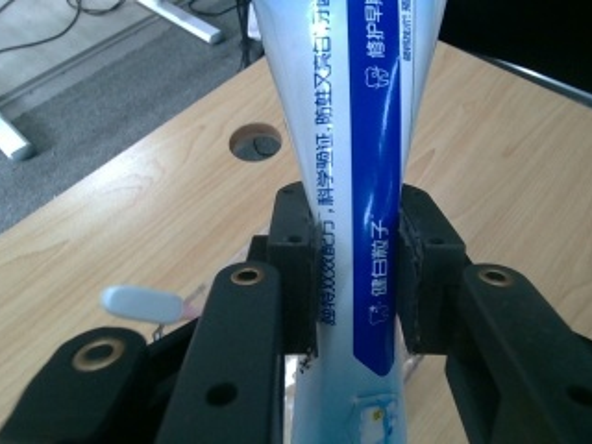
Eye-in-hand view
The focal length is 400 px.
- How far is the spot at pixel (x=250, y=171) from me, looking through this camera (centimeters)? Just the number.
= 35.8
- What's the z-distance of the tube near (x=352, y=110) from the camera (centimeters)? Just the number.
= 8.4
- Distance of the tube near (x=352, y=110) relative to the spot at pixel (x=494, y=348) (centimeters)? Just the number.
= 5.3
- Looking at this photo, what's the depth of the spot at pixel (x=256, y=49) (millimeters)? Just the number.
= 1416
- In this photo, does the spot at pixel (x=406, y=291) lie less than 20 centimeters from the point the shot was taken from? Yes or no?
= Yes.
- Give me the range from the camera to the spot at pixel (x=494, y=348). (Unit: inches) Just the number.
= 2.3
